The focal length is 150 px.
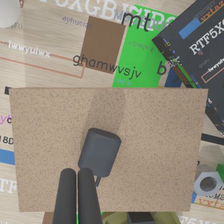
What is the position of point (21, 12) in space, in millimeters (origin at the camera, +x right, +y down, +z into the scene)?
(-116, -128, 176)

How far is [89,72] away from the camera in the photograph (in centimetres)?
20.7

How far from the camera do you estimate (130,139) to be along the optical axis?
0.18m

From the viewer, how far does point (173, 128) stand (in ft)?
0.62

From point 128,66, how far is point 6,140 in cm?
20.6

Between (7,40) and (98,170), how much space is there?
0.651 feet

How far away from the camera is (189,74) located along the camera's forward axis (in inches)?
8.36

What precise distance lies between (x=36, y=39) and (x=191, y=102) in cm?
20.2

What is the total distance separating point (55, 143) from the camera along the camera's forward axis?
0.542 feet

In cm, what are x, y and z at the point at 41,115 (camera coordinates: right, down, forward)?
(-7.8, 0.4, 15.6)

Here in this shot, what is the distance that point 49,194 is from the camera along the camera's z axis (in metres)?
0.17

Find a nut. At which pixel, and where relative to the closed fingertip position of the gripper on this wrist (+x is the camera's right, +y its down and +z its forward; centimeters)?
(207, 183), offset (16.9, 5.8, 15.1)

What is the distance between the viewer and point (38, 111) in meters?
0.15

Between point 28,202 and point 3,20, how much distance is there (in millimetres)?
220

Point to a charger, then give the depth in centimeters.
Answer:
[99,152], 15.0 centimeters

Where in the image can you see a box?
(141, 157)

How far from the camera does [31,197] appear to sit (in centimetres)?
17.2
